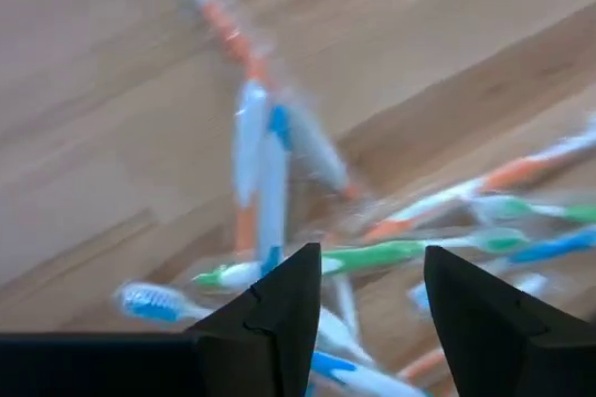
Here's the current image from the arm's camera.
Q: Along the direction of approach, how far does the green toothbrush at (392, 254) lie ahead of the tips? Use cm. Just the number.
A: 8.1
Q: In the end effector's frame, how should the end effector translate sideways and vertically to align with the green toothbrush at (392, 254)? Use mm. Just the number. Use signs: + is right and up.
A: +19, -40
